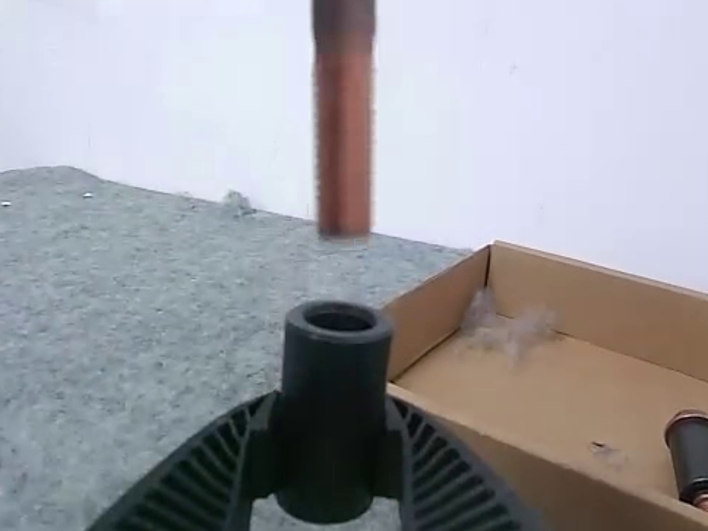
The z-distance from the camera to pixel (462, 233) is 48.0 cm.
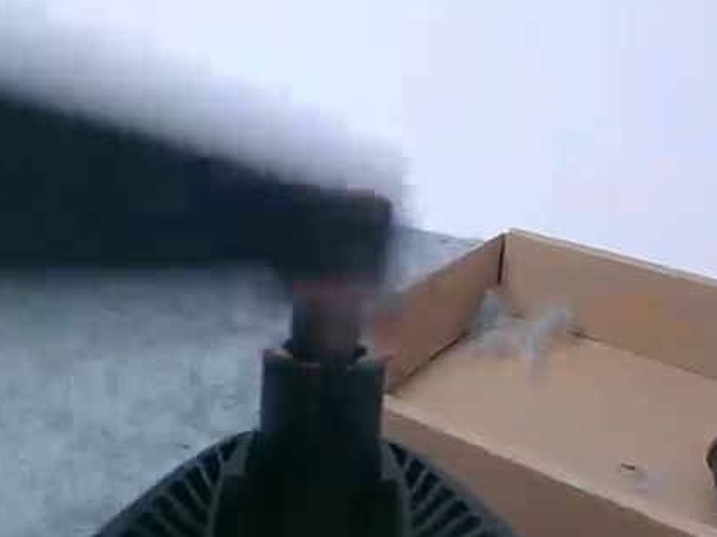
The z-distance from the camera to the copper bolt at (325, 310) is 10.9 cm.
